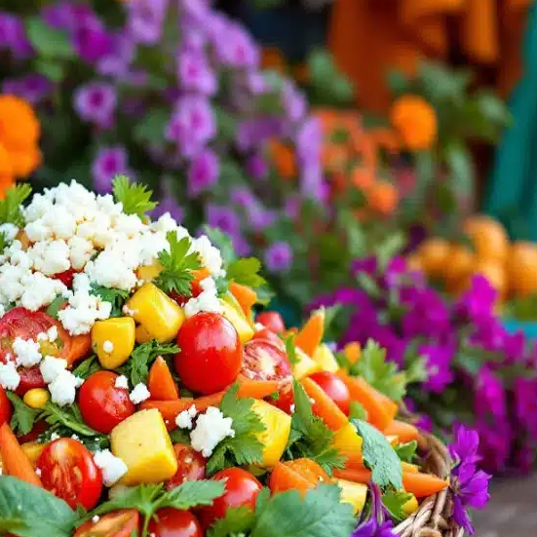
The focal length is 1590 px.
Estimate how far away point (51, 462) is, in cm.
59.3
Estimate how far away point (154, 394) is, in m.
0.622
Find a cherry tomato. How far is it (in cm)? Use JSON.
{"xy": [208, 354], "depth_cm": 62.0}
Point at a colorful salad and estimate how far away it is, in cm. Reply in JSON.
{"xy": [61, 410], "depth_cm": 61.5}
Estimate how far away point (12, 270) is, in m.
0.633
